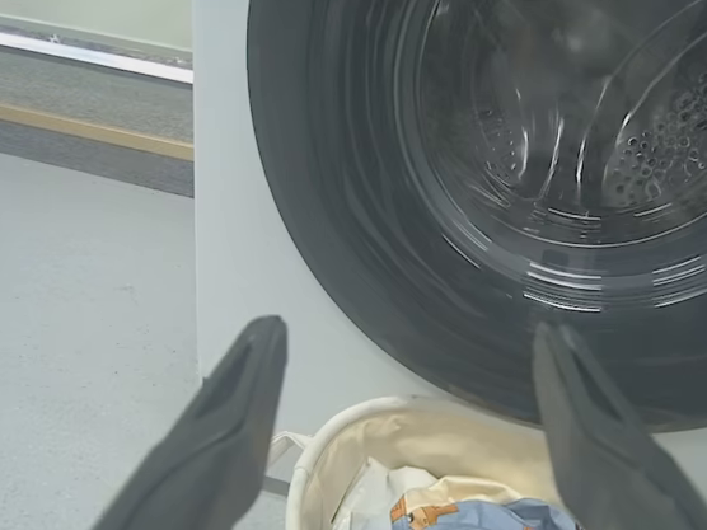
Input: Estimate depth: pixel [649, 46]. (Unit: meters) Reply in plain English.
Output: Relative to the camera, pixel [649, 46] sits at a depth of 0.407 meters.
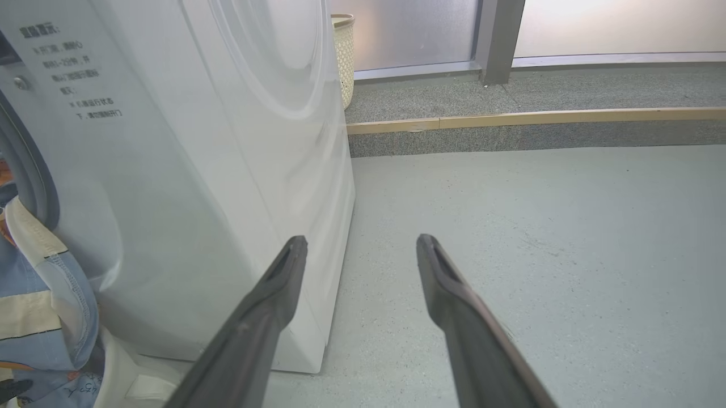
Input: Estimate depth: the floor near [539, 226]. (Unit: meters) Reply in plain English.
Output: Relative to the camera, the floor near [539, 226] sits at a depth of 0.623 meters.
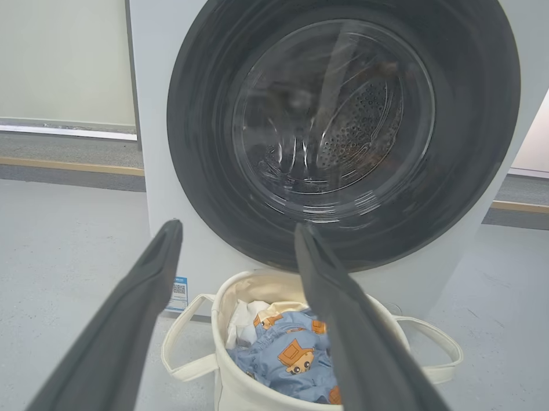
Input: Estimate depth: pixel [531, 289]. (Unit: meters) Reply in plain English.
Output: Relative to the camera, pixel [531, 289] sits at a depth of 0.958 meters.
